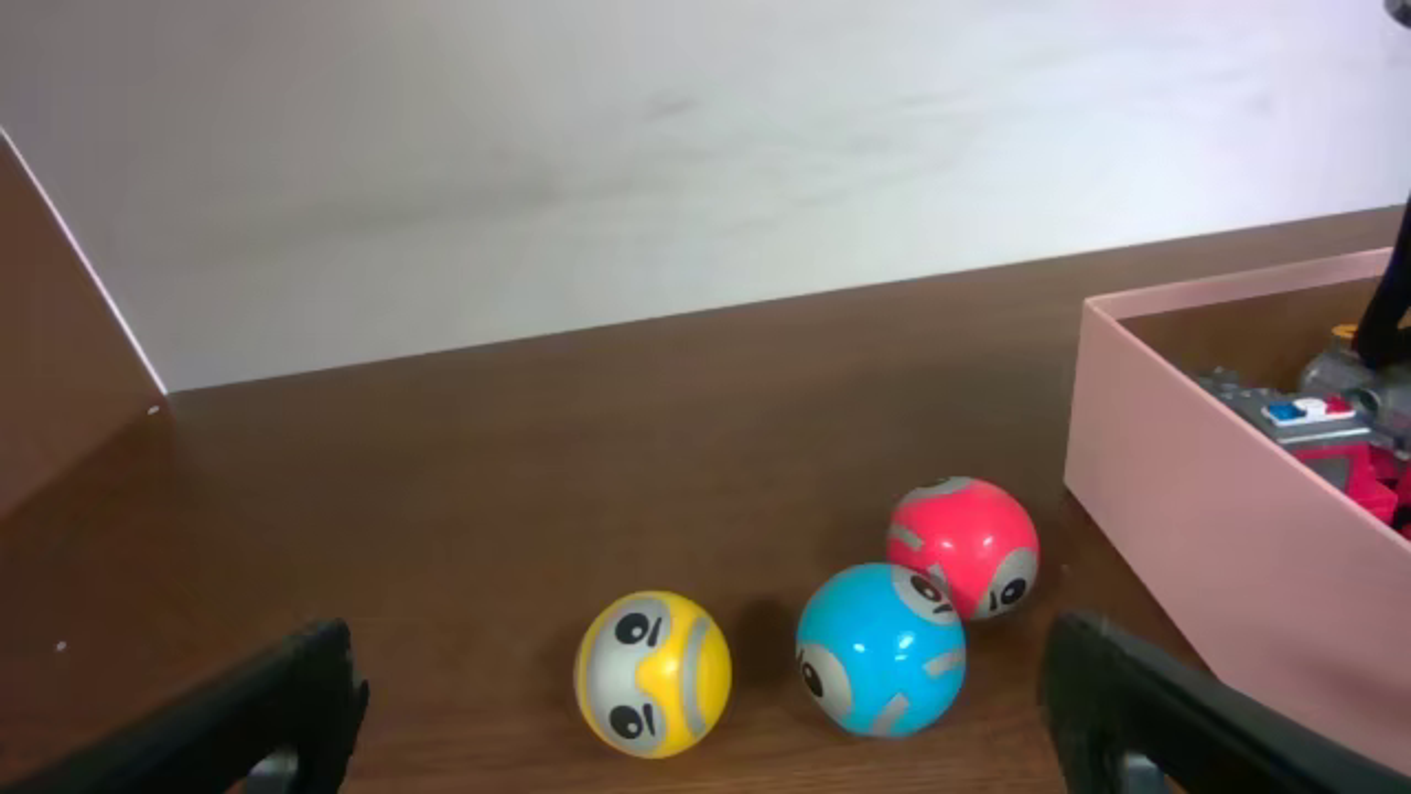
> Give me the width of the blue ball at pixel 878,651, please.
56 mm
